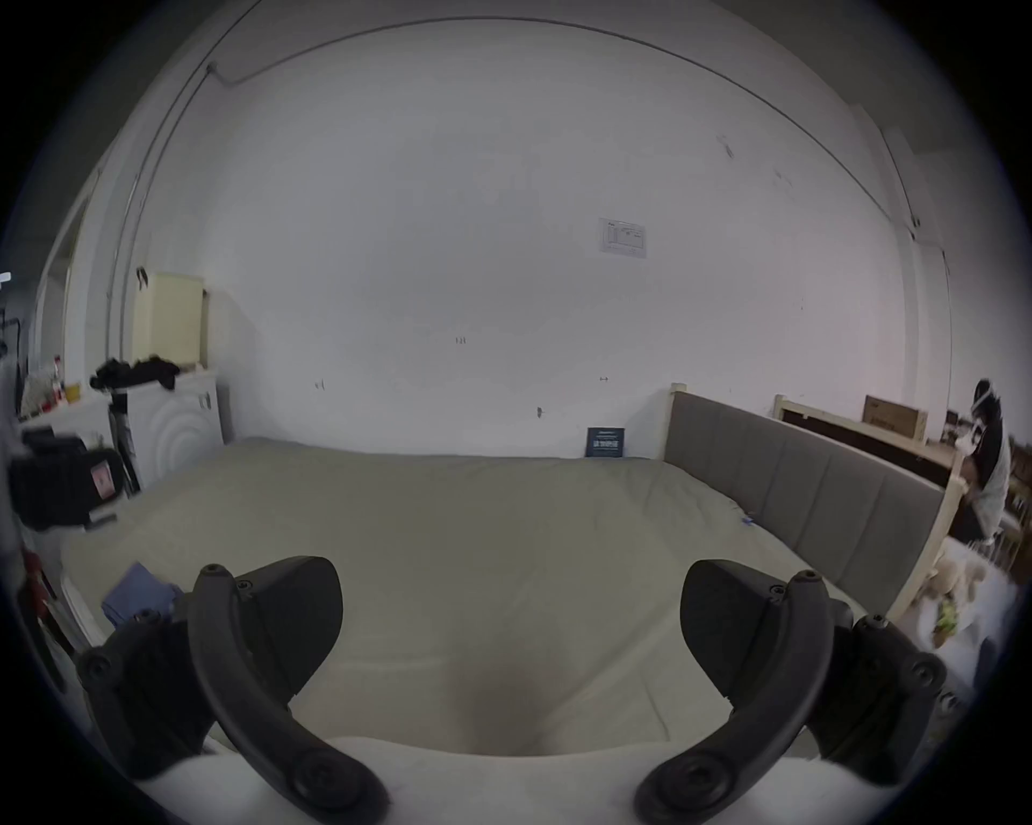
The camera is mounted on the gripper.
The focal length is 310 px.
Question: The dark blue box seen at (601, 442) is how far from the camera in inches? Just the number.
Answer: 52.3

